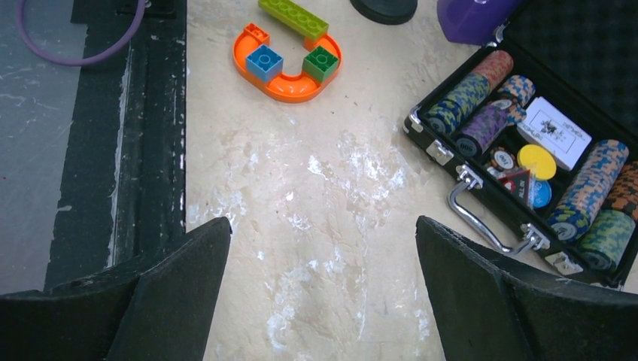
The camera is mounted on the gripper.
Camera distance of the surface at (241, 125)? [centimetres]

38.1cm.

From this vantage point, how far off is the surface at (101, 62)? [centimetres]

37.1cm.

Next, the distance between the surface at (354, 253) and the surface at (506, 238). [centimetres]

18.8cm.

Guess how far the surface at (277, 132) is from the lens. [centimetres]

38.6cm.

Estimate the distance between the camera and the surface at (354, 253). [centimetres]

34.6cm.

depth from camera for the surface at (506, 238)
[centimetres]

38.4cm.

